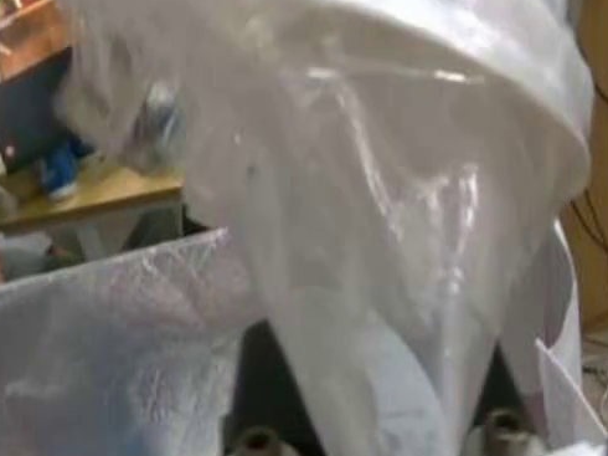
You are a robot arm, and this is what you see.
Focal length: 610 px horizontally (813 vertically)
Depth to the spot at column 52, row 128, please. Tell me briefly.
=> 118.8 cm from the camera.
Depth to the spot at column 49, row 55, please. Tell me briefly.
=> 116.0 cm from the camera.
Depth to the spot at column 124, row 203, please. Tell me briefly.
=> 118.0 cm from the camera.
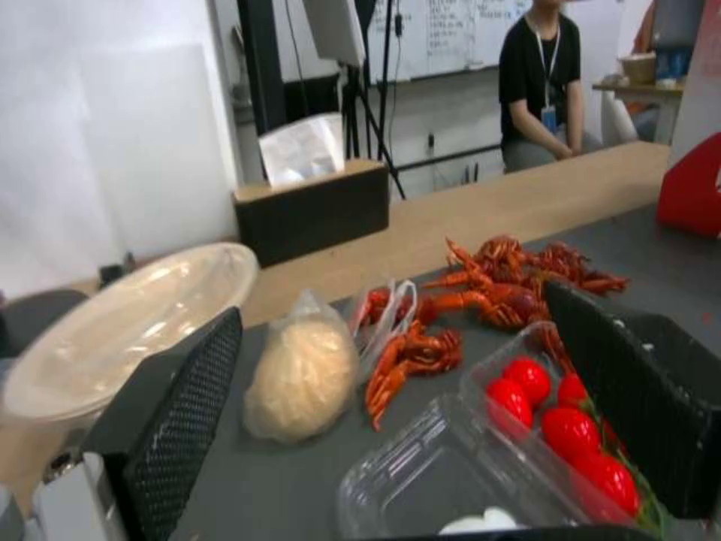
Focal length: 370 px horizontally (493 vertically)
Depth to the spot at column 92, row 377, please. Tell me briefly.
=> 27.5 cm from the camera.
Depth to the spot at column 336, row 231, please. Tell me briefly.
=> 54.5 cm from the camera.
Depth to the spot at column 322, row 163, please. Tell me briefly.
=> 55.4 cm from the camera.
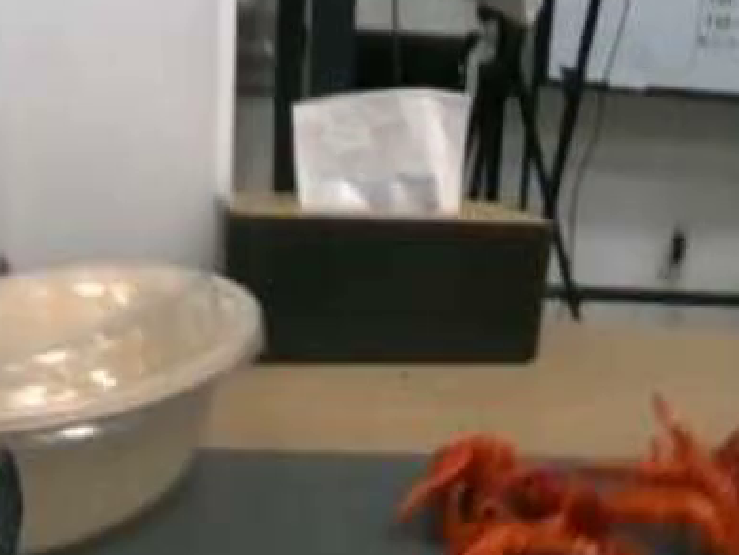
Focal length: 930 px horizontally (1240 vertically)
Depth to the spot at column 677, row 130, please. Tell me briefly.
=> 283.7 cm from the camera.
Depth to the spot at column 344, row 329, please. Tell me briefly.
=> 62.3 cm from the camera.
Depth to the spot at column 208, row 341, please. Tell me briefly.
=> 46.5 cm from the camera.
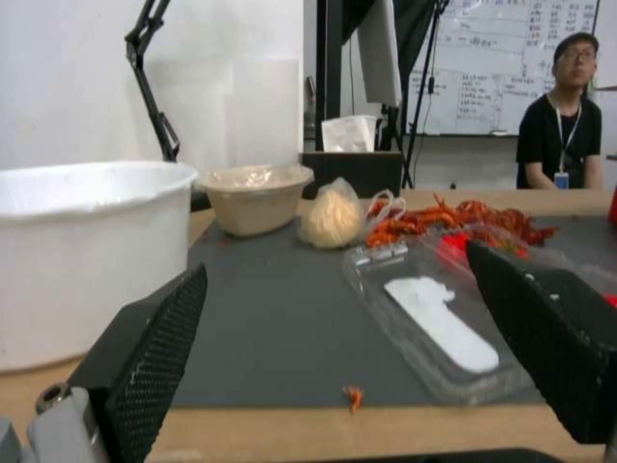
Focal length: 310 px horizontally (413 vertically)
Depth to the spot at column 431, row 331, please. Tell me briefly.
=> 25.6 cm from the camera.
Depth to the spot at column 57, row 49, please. Tell me briefly.
=> 68.8 cm from the camera.
Depth to the spot at column 280, row 410, please. Tell me briefly.
=> 19.6 cm from the camera.
